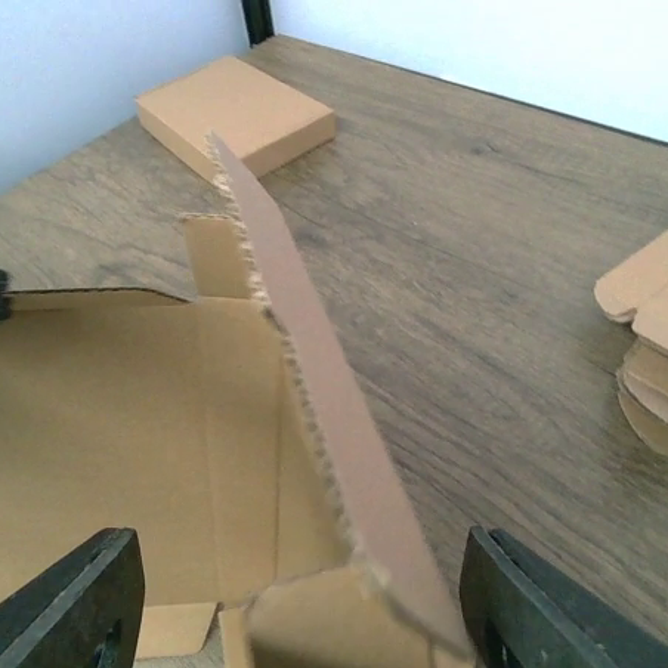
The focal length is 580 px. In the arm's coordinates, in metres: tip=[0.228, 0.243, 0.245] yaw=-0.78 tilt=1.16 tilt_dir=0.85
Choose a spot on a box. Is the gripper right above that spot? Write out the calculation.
Box: pixel (204, 424)
Spot straight below the gripper: below the image
Gap right in the image ≈ -0.048 m
Gap up in the image ≈ 0.085 m
Image right, in the arm's axes = (cos(yaw), sin(yaw)) = (cos(-0.78), sin(-0.78)) = (0.711, -0.703)
Image up, in the arm's axes = (-sin(yaw), cos(yaw)) = (0.703, 0.711)
Move = gap right × image right + gap up × image up = -0.048 × (0.711, -0.703) + 0.085 × (0.703, 0.711) = (0.026, 0.094) m
New position = tip + move = (0.228, 0.243) + (0.026, 0.094) = (0.254, 0.337) m
Length of the move = √(0.026² + 0.094²) = 0.098 m
Lined up (within 0.02 m)? 0.098 ≥ 0.02, so no
